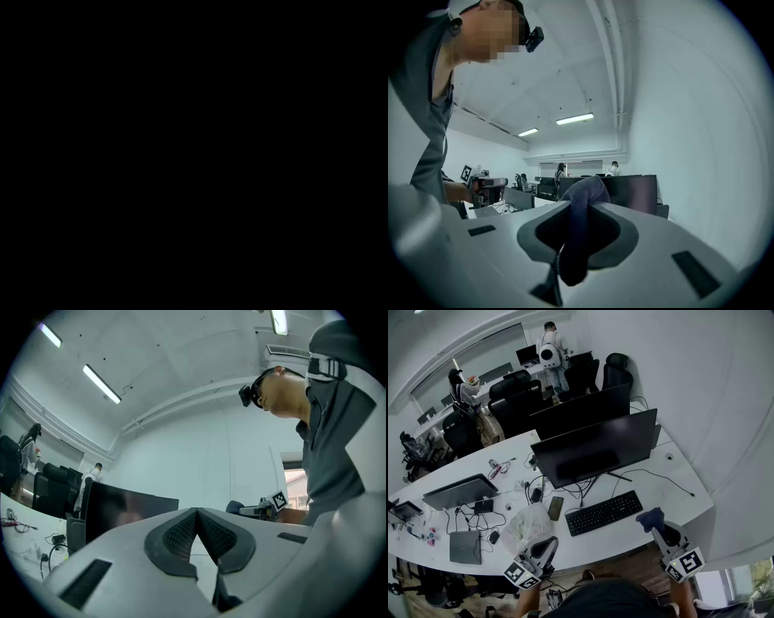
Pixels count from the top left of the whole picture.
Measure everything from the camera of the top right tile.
Determine the distance from the spot at <645, 137> to the cloth at <579, 229>. Give it in cm. 198 cm
As seen in the photo, which lies farther from the camera: the spot at <594, 104> or the cloth at <579, 229>? the spot at <594, 104>
Does the camera see the spot at <578, 169> from a shorter distance than the spot at <617, 118>? no
Which has the lower depth value, the spot at <536, 103> or the spot at <506, 198>? the spot at <506, 198>
Estimate how far from the lens the spot at <645, 137> is. Give it in cm. 155 cm
distance the spot at <594, 104> and the spot at <617, 118>
Give it in cm. 91 cm
